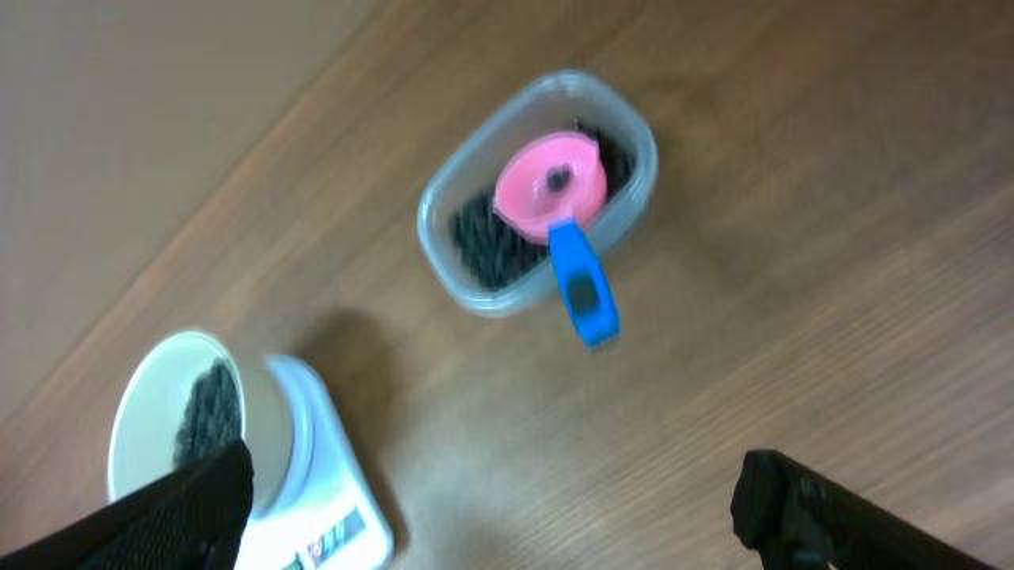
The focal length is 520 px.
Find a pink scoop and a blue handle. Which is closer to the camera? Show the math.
Pink scoop: at (550, 184), depth ~ 36.0 cm
Blue handle: at (582, 282), depth ~ 27.8 cm
Depths: 27.8 < 36.0
Answer: blue handle
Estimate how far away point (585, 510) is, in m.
0.341
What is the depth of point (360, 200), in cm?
50.0
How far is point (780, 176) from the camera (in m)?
0.331
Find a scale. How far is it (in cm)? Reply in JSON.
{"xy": [328, 532], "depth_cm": 40.6}
